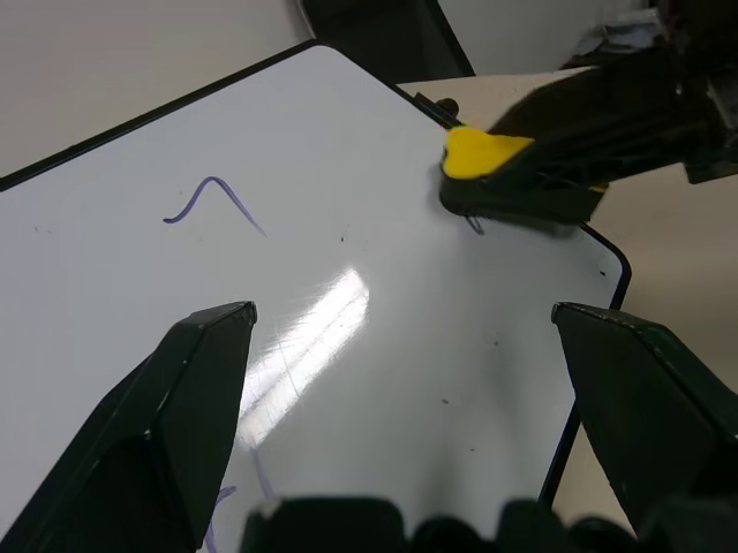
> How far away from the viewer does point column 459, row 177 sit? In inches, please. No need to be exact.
About 7 in from the camera.
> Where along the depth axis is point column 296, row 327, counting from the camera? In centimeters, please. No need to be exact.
Close to 15 cm.
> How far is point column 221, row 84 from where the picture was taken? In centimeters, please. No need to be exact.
Estimated at 21 cm.
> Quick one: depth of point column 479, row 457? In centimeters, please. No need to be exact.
It's 15 cm away.
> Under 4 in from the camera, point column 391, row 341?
no
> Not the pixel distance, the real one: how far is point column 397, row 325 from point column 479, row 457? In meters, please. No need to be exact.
Best guess: 0.05 m.
